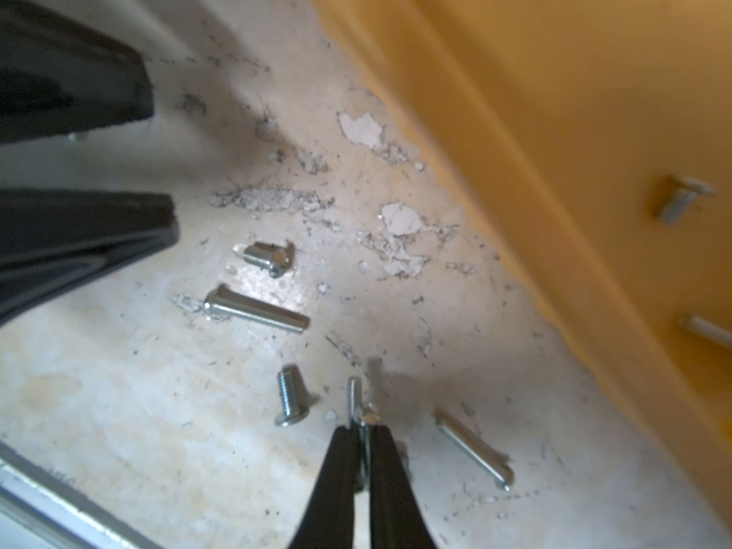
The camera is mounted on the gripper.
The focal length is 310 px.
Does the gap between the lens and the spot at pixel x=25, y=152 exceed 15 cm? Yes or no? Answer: no
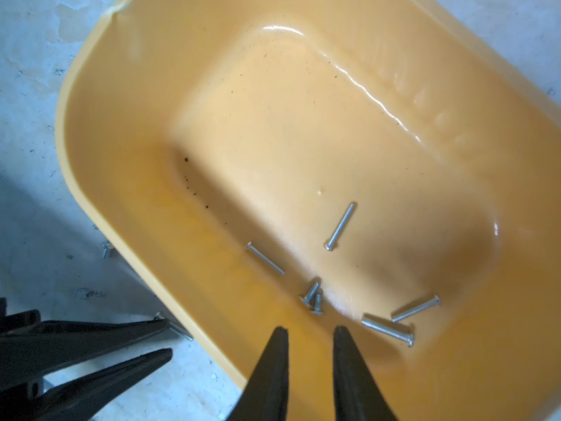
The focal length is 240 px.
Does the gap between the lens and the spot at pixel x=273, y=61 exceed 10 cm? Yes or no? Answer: yes
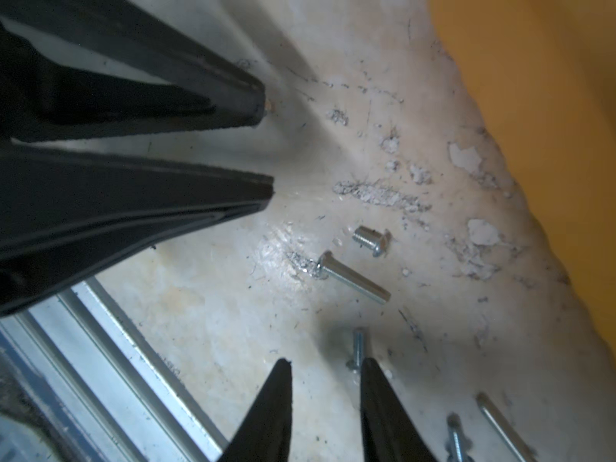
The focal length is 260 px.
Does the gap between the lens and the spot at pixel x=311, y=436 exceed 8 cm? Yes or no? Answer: yes
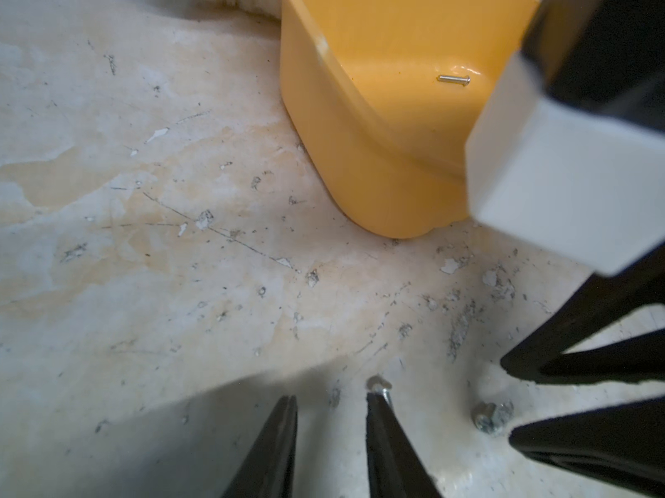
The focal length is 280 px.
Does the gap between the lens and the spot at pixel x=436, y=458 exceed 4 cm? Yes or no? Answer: yes
